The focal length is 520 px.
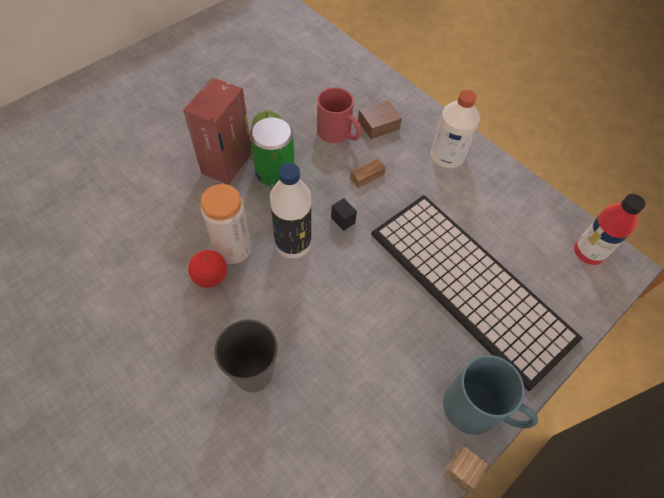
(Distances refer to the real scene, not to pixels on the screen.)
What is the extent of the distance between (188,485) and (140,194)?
0.509m

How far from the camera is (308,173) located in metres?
0.987

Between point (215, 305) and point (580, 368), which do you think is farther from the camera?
point (580, 368)

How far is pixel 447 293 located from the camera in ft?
2.788

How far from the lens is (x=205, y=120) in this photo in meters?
0.833

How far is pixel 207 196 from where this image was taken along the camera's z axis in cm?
77.1

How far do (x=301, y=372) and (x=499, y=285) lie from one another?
1.161 feet

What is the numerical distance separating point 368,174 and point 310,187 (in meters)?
0.111

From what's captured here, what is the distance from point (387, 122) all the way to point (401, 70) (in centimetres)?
150.5

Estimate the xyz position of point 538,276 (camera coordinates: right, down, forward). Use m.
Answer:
(0.354, 0.048, 0.891)

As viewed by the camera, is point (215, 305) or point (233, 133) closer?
point (215, 305)

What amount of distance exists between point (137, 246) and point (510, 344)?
2.091ft

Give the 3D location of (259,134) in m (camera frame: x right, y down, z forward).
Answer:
(-0.124, -0.195, 0.886)

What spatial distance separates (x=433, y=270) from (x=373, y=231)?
123 mm

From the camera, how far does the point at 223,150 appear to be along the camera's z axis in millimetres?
890

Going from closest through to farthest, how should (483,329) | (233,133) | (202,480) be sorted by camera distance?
(202,480) → (483,329) → (233,133)

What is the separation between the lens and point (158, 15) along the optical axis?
115.1cm

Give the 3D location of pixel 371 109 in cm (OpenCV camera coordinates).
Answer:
(7.9, -27.7, 103.4)

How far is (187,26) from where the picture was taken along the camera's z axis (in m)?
1.189

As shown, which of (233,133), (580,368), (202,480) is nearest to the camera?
(202,480)

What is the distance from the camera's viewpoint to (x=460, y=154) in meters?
0.975

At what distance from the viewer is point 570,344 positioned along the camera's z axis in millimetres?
816
